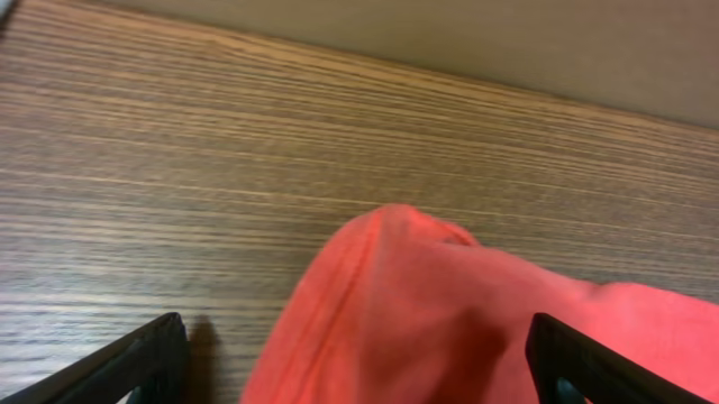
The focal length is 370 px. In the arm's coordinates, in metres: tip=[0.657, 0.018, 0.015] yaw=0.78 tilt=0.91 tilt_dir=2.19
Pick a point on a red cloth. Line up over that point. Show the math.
Red cloth: pixel (402, 326)
Where the gripper would land: (344, 338)
Gap right in the picture ≈ 0.019 m
Gap up in the picture ≈ 0.005 m
Picture right, in the arm's axes = (cos(yaw), sin(yaw)) = (cos(0.78), sin(0.78)) = (0.711, 0.703)
Picture up, in the arm's axes = (-sin(yaw), cos(yaw)) = (-0.703, 0.711)
Move = gap right × picture right + gap up × picture up = 0.019 × (0.711, 0.703) + 0.005 × (-0.703, 0.711) = (0.010, 0.017) m
Target = tip + move = (0.657, 0.018) + (0.010, 0.017) = (0.667, 0.035) m
Length of the move = √(0.010² + 0.017²) = 0.01972 m
Lined up before the move (within 0.02 m)? 0.01972 < 0.02, so yes
